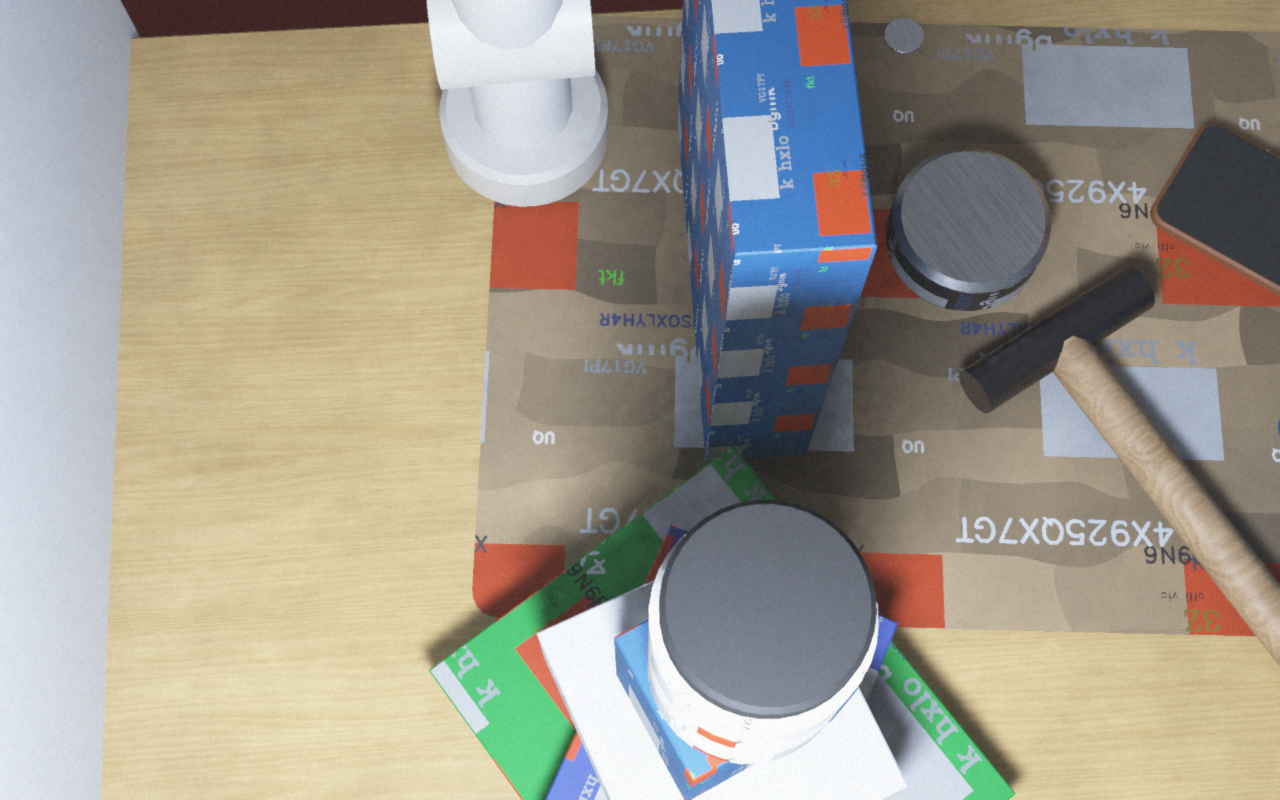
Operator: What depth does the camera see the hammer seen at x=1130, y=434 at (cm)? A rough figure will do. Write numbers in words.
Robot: eighty-six centimetres
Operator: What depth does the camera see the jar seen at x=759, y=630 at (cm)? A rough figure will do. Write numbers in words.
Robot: fifty-two centimetres
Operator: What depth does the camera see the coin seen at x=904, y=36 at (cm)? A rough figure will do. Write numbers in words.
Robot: ninety-six centimetres
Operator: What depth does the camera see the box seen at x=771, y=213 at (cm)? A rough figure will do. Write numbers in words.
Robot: sixty-three centimetres
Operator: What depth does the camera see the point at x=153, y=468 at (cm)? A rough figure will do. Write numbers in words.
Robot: eighty-eight centimetres
